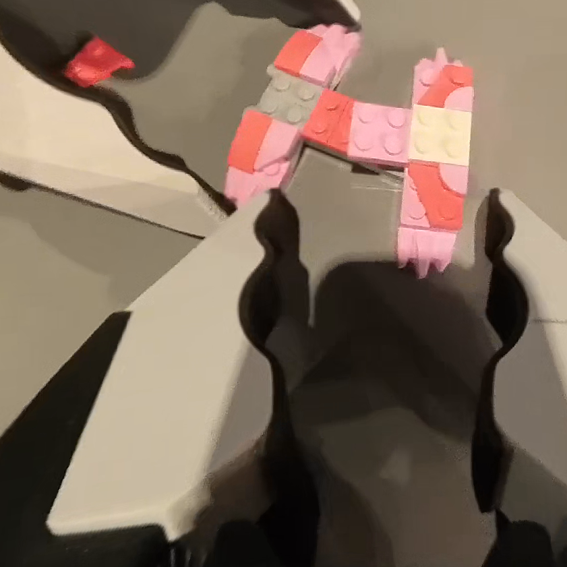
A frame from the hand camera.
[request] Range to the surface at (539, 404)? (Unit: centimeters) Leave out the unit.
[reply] 7.2
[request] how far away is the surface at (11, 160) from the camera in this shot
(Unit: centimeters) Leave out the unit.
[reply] 12.3
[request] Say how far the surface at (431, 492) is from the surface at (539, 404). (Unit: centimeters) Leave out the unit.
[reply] 7.4
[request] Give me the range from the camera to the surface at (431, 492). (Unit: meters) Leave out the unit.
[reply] 0.136
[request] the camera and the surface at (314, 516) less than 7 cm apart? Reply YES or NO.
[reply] NO
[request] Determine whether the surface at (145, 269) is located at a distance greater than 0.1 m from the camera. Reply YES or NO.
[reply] YES
